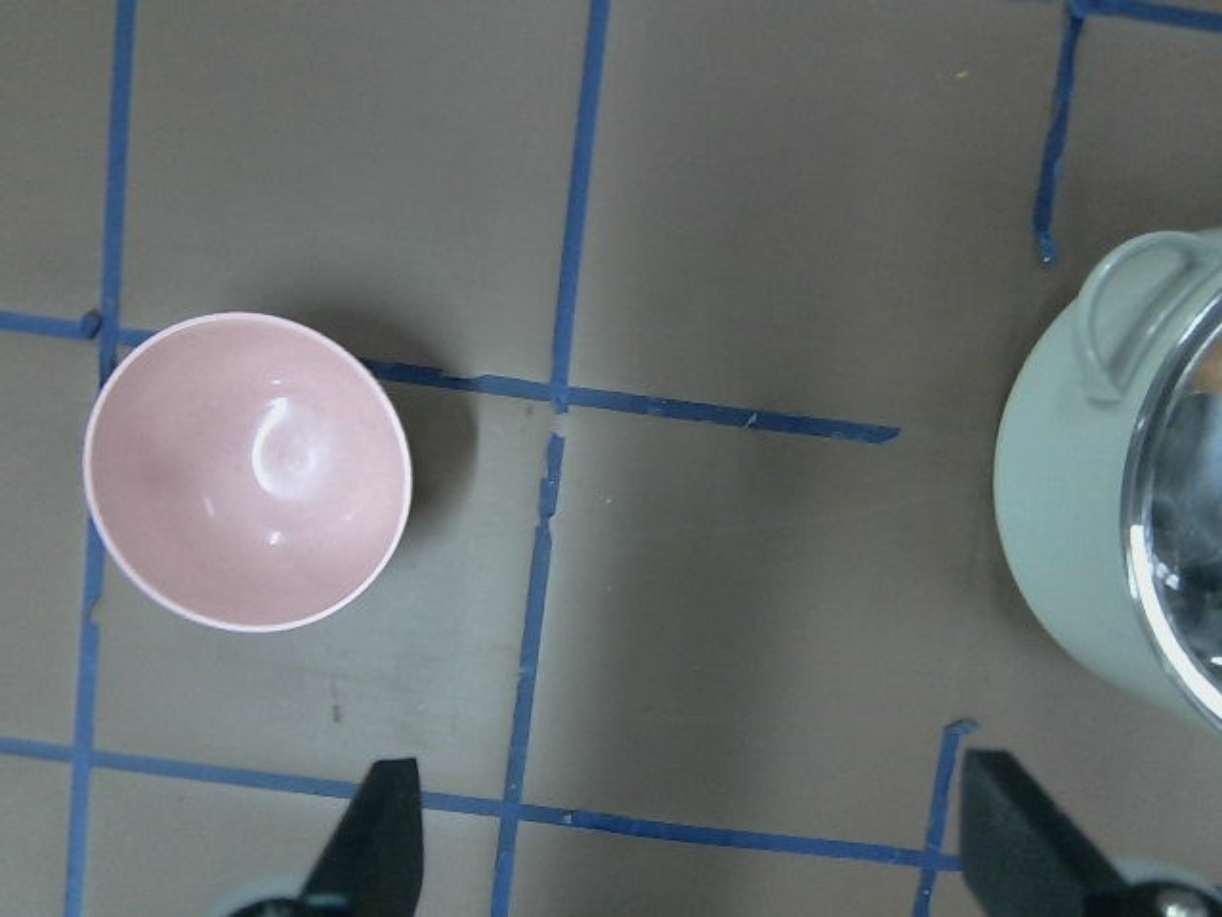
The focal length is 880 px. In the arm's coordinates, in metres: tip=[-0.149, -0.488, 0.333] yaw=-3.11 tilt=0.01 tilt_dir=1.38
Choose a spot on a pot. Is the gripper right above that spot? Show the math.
Pot: at (1070, 518)
Going straight down, the gripper lands at: (640, 493)
Gap right in the picture ≈ 0.204 m
Gap up in the picture ≈ -0.003 m
Picture right, in the arm's axes = (cos(yaw), sin(yaw)) = (cos(-3.11), sin(-3.11)) = (-1.000, -0.032)
Picture up, in the arm's axes = (-sin(yaw), cos(yaw)) = (0.032, -1.000)
Move = gap right × picture right + gap up × picture up = 0.204 × (-1.000, -0.032) + (-0.003) × (0.032, -1.000) = (-0.204, -0.004) m
Target = tip + move = (-0.149, -0.488) + (-0.204, -0.004) = (-0.353, -0.492) m
Length of the move = √((-0.204)² + (-0.004)²) = 0.204 m
Lined up (within 0.02 m)? 0.204 ≥ 0.02, so no
